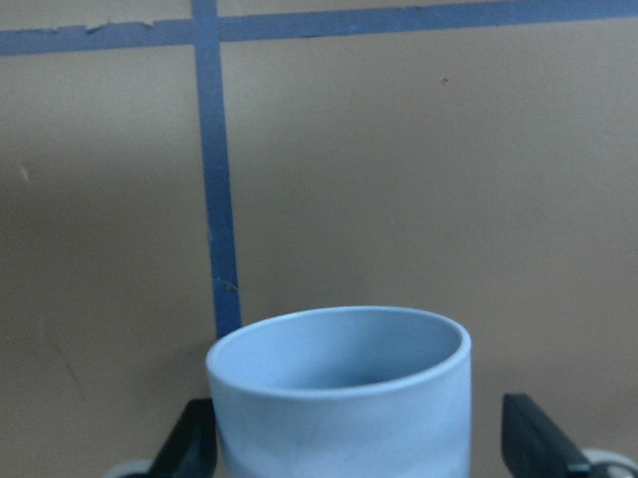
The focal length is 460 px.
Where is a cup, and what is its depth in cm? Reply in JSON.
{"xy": [335, 392], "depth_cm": 10.5}
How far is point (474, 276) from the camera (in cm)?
18.3
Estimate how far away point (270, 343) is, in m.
0.17
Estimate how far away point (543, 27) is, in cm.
18.3
